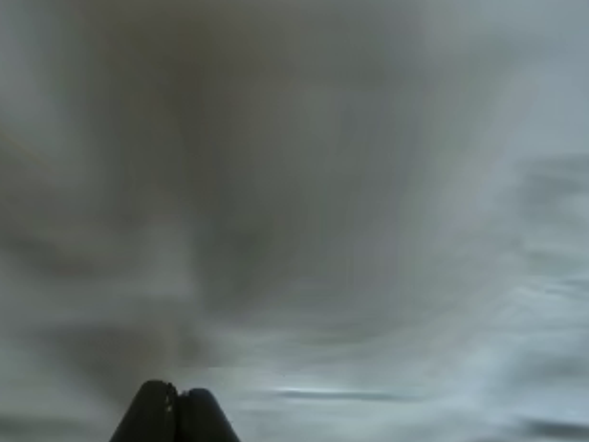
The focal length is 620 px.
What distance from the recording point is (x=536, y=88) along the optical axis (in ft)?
0.37

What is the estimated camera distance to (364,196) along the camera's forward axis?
119mm

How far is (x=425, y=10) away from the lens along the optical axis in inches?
4.06

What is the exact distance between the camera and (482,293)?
0.13 metres

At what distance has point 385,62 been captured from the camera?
0.11m

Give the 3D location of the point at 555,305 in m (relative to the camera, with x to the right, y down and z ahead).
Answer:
(0.051, 0.017, 0.136)

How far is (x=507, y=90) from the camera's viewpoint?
0.11 m

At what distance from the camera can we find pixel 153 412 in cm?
8.0

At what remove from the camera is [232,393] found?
0.455 feet

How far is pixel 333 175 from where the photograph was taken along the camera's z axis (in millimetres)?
116

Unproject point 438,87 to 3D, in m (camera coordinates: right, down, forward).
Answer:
(0.024, -0.023, 0.110)
